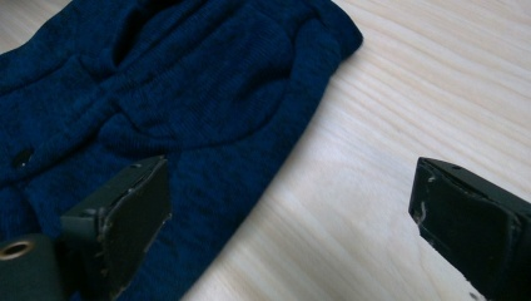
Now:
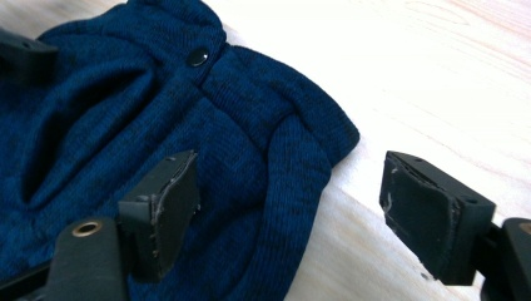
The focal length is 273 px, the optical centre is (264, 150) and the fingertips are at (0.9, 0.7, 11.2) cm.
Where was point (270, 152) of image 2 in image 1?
[297, 36]
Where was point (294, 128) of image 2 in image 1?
[315, 24]
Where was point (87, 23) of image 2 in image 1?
out of view
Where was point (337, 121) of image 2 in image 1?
[347, 24]
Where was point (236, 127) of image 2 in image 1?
[272, 20]
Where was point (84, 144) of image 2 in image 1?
[158, 31]
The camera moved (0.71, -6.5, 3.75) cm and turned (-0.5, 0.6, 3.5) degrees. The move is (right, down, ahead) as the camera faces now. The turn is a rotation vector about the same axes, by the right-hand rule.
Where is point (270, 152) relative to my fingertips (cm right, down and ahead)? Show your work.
Same point in image 1: (297, 36)
Lens distortion: small
Without the rotation = (297, 36) rotated by (0.5, -0.6, -3.5) degrees = (287, 32)
Disparity in y = 32 - 152 = -120 px
Pixels from centre = 32 - 150 = -118 px
Depth = (focal length × move down - pixels from centre × move ahead) / disparity = (273 × (-6.5) - (-118) × 3.75) / (-120) = (-1774.5 - (-442.5)) / (-120) = -1332 / (-120) = 11.1 cm
Right of the camera = (x - centre x) × depth / focal length = (270 - 264) × 11.1 / 273 = 0.2 cm
Down from the camera = (y - centre y) × depth / focal length = (152 - 150) × 11.1 / 273 = 0.1 cm
From the fingertips = (right, down, depth) - fingertips = (0.2, 0.1, 11.1) - (0.9, 0.7, 11.2) = (-0.7, -0.6, -0.1) cm
Between the fingers? yes
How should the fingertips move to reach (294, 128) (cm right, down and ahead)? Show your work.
Same point in image 1: (315, 24)
Lens distortion: small
Without the rotation = (315, 24) rotated by (0.5, -0.6, -3.5) degrees = (304, 19)
Disparity in y = 19 - 128 = -109 px
Pixels from centre = 19 - 150 = -131 px
Depth = (focal length × move down - pixels from centre × move ahead) / disparity = (273 × (-6.5) - (-131) × 3.75) / (-109) = (-1774.5 - (-491.25)) / (-109) = -1283.25 / (-109) = 11.8 cm
Right of the camera = (x - centre x) × depth / focal length = (294 - 264) × 11.8 / 273 = 1.3 cm
Down from the camera = (y - centre y) × depth / focal length = (128 - 150) × 11.8 / 273 = -1.0 cm
From the fingertips = (right, down, depth) - fingertips = (1.3, -1.0, 11.8) - (0.9, 0.7, 11.2) = (0.4, -1.7, 0.6) cm
Between the fingers? maybe
